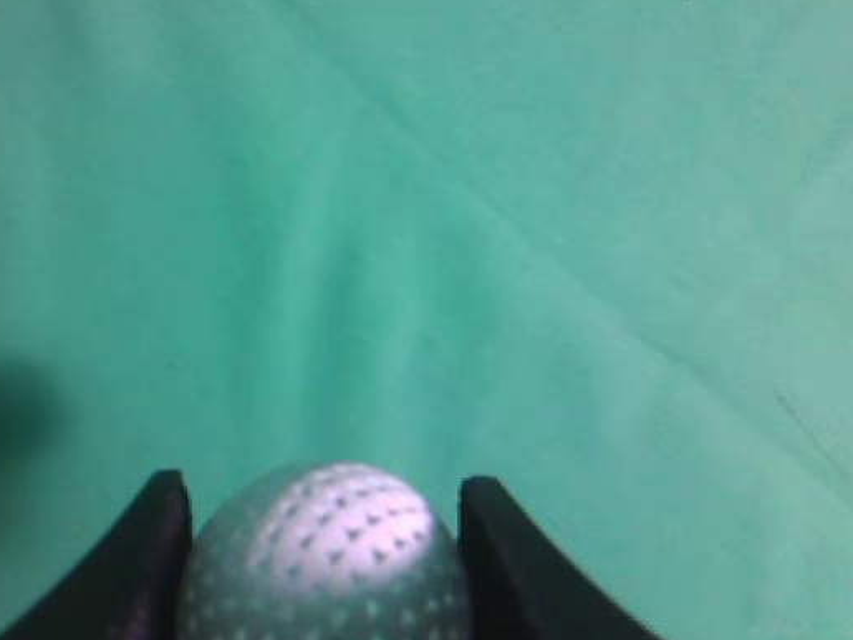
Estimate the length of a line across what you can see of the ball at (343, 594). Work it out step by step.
Actual size ≈ 3.5 cm
Edge pixels: (181, 594), (466, 594)
Size in pixels = 466 − 181 = 285 px
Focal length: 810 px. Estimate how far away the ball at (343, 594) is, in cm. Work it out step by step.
Depth = focal length × actual size ÷ size in pixels = 810 × 3.5 ÷ 285 = 9.9 cm
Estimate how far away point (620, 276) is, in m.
0.23
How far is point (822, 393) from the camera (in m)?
0.23
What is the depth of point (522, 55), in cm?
23.3
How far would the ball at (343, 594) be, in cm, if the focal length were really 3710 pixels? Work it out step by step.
Depth = focal length × actual size ÷ size in pixels = 3710 × 3.5 ÷ 285 = 45.6 cm
